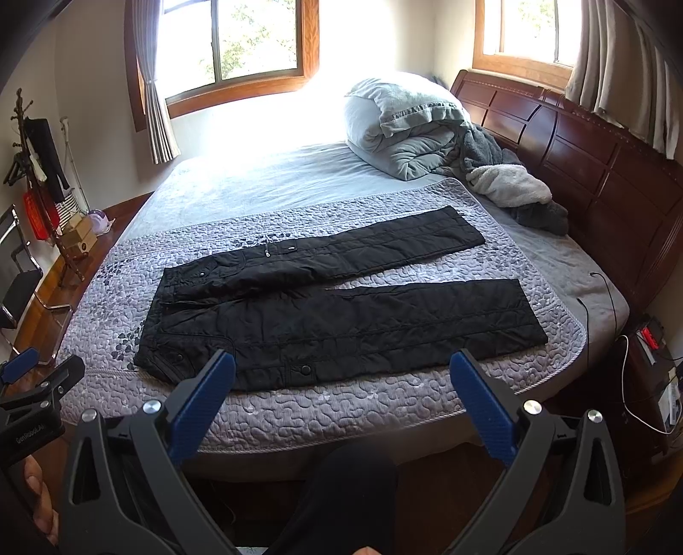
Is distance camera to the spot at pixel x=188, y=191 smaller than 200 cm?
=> yes
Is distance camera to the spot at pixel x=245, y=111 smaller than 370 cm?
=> yes
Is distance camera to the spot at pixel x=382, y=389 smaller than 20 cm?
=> no
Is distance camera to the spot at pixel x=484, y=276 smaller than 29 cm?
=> no
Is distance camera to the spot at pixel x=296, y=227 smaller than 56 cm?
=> no
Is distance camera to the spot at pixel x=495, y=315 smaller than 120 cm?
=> yes
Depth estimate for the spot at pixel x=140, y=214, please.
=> Estimated at 98.7 cm.
